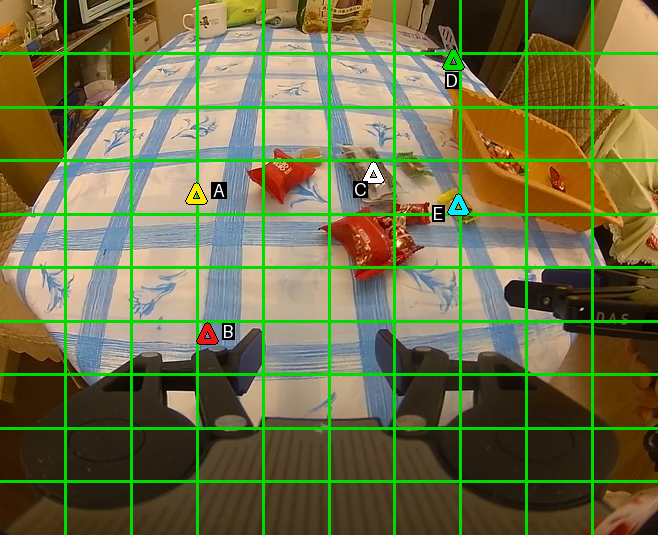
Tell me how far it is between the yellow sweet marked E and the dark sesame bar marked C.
10 centimeters.
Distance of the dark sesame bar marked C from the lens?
29 centimeters.
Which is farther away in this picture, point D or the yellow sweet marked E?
Point D.
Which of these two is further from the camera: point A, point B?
Point A.
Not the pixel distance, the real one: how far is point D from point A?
77 centimeters.
